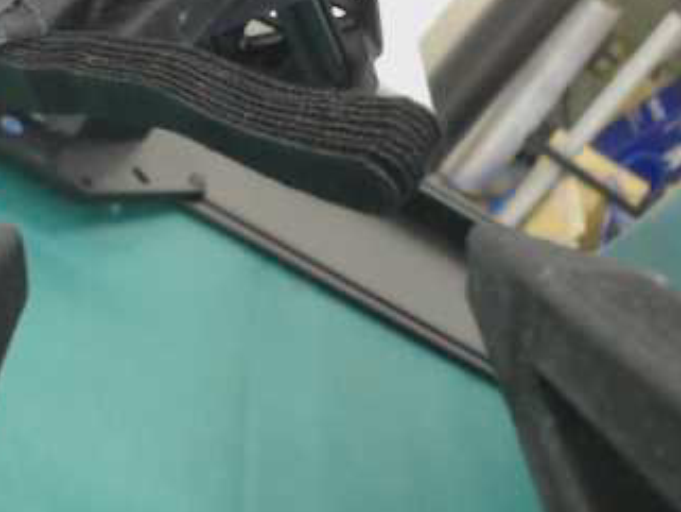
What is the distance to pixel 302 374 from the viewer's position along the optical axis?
0.694m

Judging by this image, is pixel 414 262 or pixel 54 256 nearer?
pixel 54 256

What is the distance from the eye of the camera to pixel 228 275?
28.68 inches

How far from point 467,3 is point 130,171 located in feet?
7.153

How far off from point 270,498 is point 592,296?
0.497 m

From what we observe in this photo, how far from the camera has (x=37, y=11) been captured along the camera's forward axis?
0.246 m

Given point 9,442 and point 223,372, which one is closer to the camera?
point 9,442

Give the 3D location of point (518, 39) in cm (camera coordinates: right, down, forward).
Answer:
(36.0, -43.8, 280.0)

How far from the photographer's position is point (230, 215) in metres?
0.772

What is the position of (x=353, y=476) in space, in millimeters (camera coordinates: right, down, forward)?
(6, 104, 654)

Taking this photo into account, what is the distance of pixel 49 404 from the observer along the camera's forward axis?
0.571m

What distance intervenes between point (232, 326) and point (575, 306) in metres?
0.576

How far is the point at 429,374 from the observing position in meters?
0.765

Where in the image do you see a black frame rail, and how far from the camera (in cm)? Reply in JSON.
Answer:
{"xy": [300, 243], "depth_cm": 79.6}

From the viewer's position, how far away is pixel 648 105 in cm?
265.6

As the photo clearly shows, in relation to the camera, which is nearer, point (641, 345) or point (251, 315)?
point (641, 345)

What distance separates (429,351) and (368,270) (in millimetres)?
65

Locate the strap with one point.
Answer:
[172,86]

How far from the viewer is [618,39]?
2.853 metres
